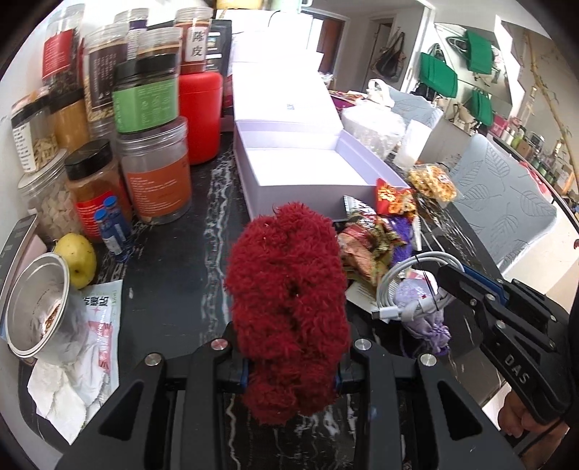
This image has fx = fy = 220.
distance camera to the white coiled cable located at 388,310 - 16.1 cm
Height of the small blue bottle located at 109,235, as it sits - 6.3 cm
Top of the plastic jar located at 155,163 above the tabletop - 10.7 cm
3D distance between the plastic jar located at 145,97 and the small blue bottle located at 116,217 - 11.8 cm
